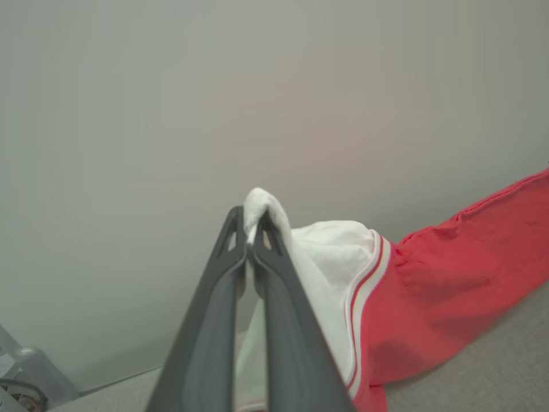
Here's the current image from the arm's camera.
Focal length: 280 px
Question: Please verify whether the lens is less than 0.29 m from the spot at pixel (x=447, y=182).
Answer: No

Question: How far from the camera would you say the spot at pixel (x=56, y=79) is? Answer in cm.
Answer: 27.2 cm from the camera.

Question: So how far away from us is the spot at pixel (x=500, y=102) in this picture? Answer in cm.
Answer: Maybe 52.6 cm.

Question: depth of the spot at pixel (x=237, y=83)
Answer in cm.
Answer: Looks like 34.6 cm.

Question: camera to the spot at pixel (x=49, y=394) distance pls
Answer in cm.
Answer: Roughly 46.0 cm from the viewpoint.

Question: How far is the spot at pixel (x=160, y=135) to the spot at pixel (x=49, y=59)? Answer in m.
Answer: Best guess: 0.142 m.

